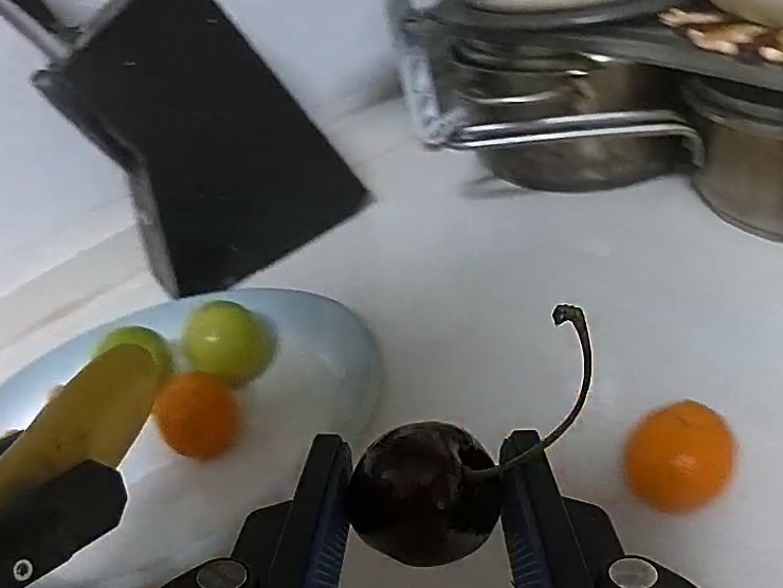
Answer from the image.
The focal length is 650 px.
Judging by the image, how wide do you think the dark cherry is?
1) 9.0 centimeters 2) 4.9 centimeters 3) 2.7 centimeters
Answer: 3
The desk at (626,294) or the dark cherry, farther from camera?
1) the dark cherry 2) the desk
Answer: 2
